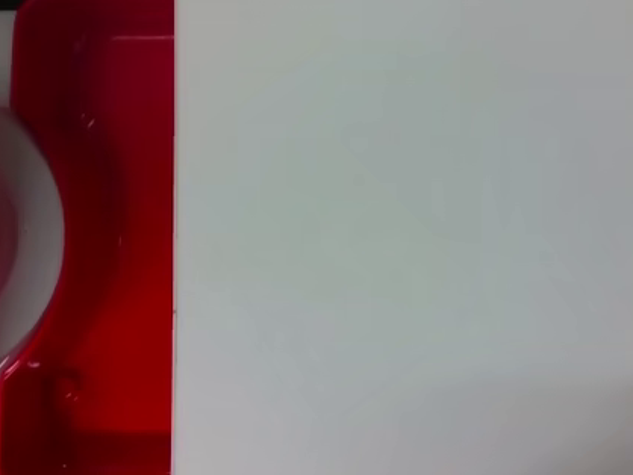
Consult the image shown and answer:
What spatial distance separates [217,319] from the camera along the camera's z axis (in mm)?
206

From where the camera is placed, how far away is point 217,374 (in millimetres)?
205

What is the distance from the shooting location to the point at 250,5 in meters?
0.211

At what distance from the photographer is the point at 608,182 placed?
0.642ft

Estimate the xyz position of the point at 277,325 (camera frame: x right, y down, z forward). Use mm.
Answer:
(-9, 20, 204)

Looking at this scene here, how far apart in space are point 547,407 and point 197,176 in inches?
3.63

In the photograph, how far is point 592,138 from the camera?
0.197 meters

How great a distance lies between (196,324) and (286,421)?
29mm

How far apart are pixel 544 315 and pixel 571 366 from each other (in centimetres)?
1.2

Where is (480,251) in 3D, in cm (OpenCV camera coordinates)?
(3.6, 0.3, 19.9)

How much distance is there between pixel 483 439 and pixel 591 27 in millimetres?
92

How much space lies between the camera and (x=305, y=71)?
208 mm

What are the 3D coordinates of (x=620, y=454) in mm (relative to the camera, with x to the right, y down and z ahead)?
(63, 45, 191)

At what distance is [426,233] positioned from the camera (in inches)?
7.91

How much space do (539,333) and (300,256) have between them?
0.179 ft

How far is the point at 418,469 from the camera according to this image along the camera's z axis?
0.197m

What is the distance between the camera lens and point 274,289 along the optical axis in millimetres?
205
